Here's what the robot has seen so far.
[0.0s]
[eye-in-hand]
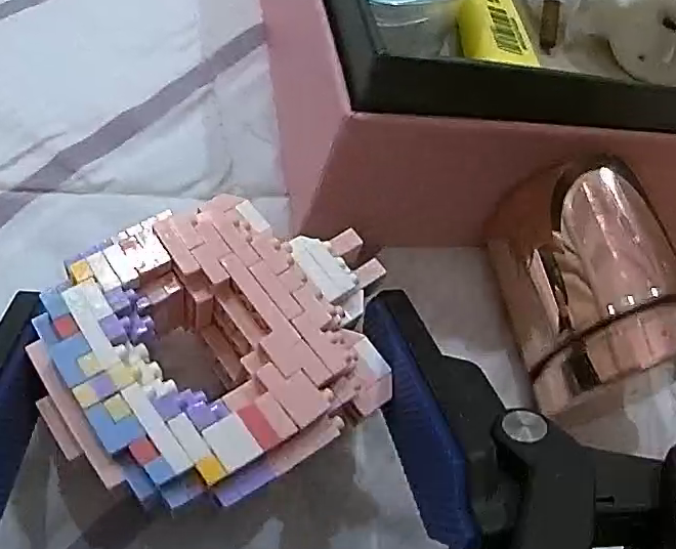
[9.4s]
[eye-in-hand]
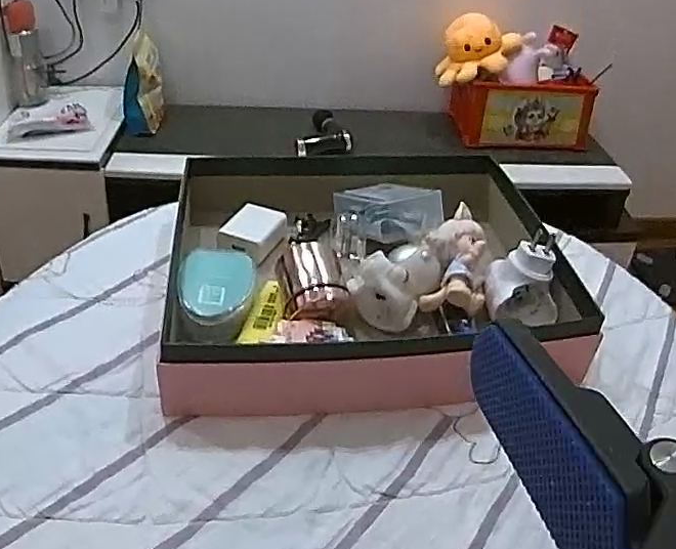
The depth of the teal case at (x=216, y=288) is 0.425 metres.
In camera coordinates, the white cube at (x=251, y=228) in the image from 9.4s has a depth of 0.508 metres.
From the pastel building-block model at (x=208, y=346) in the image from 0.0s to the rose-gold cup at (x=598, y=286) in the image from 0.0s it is 0.083 metres.
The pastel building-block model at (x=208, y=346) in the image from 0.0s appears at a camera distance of 0.116 metres.
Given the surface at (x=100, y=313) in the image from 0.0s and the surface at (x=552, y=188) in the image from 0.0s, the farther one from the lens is the surface at (x=552, y=188) in the image from 0.0s.
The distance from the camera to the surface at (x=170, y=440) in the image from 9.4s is 0.363 metres.
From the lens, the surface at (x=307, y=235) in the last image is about 0.537 metres away.
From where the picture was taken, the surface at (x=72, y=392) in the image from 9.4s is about 0.378 metres away.
